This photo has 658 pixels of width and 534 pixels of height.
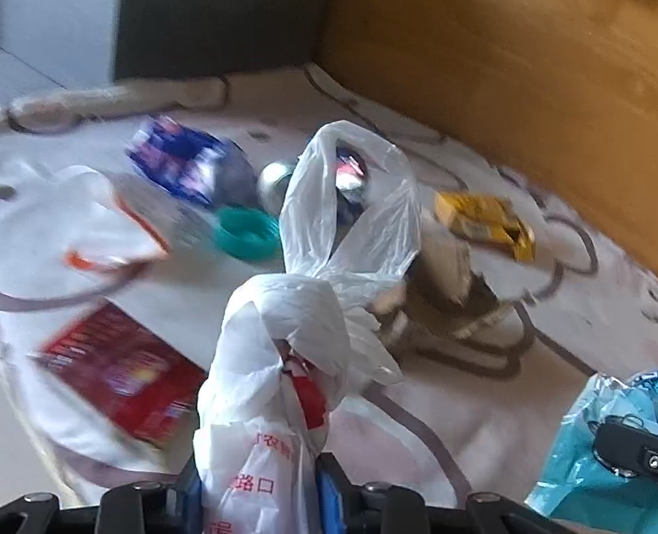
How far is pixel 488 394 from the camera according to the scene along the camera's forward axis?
305 mm

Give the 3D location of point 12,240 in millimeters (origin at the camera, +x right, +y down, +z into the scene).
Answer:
(-224, -27, 302)

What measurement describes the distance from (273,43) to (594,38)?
1.470ft

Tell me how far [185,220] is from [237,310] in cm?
24.7

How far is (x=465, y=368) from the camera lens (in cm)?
32.1

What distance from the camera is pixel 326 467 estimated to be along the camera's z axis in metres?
0.12

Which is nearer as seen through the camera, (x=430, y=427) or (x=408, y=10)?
(x=430, y=427)

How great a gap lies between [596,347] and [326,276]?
33.0cm

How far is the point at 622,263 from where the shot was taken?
0.53m

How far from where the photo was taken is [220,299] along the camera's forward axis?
308 millimetres

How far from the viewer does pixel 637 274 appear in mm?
523

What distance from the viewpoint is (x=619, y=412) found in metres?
0.20

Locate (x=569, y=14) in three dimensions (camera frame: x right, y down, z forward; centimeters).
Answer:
(30.8, -32.7, 51.1)

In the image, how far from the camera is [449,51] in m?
0.64

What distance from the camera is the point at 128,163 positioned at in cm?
42.9

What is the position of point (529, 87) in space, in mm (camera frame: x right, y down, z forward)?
(265, -242, 582)

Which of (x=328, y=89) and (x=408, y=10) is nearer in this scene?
(x=408, y=10)

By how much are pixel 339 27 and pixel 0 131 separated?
1.727 ft

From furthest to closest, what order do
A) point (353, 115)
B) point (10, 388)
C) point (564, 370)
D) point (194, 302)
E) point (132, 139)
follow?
1. point (353, 115)
2. point (132, 139)
3. point (564, 370)
4. point (194, 302)
5. point (10, 388)

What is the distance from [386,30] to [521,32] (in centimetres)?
20.6

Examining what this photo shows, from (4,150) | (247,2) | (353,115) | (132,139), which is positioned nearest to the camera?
(4,150)

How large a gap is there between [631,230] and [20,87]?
0.86 metres

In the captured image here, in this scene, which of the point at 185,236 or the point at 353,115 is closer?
the point at 185,236
